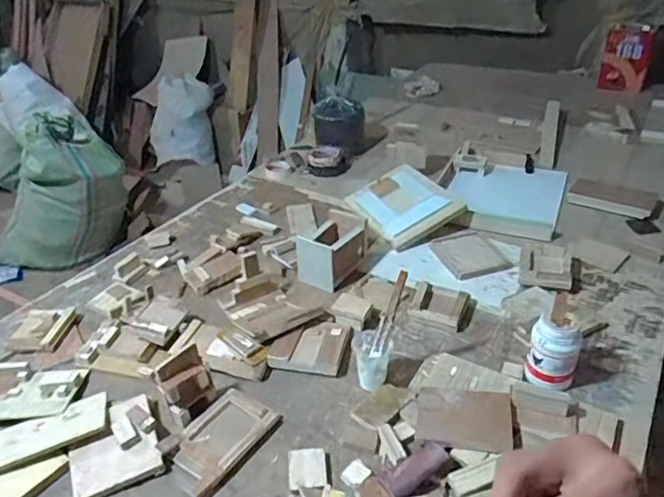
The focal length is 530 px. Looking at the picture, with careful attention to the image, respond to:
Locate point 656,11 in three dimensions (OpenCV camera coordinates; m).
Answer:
(1.144, -0.837, 1.888)

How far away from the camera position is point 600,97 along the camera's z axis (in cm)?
206.6

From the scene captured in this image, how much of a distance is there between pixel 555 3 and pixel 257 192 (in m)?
1.586

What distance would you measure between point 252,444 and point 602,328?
700 mm

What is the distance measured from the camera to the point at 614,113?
2.027m

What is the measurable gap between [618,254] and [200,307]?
3.216 ft

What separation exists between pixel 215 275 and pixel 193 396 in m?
0.377

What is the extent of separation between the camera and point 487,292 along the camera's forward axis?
46.30 inches

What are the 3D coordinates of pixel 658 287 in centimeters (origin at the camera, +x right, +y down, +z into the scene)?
(70.5, 8.4, 115.4)

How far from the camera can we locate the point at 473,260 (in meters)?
1.309

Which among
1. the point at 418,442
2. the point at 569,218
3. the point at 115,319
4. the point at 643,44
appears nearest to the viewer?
the point at 418,442

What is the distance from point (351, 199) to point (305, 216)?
0.168m

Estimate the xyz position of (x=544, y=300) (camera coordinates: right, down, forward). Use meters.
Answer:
(0.449, 0.110, 1.132)

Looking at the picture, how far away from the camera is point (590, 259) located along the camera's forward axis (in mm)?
1249

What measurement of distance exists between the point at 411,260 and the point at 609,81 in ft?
4.609

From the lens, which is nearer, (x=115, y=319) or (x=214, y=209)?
(x=115, y=319)

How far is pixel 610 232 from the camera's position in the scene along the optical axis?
4.368ft

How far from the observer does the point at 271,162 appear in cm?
180.4

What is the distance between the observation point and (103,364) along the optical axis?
1029mm

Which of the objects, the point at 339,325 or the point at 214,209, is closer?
the point at 339,325

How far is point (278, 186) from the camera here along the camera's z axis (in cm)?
169.3

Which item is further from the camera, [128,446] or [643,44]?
[643,44]

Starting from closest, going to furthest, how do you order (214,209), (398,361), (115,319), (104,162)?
(398,361) < (115,319) < (214,209) < (104,162)
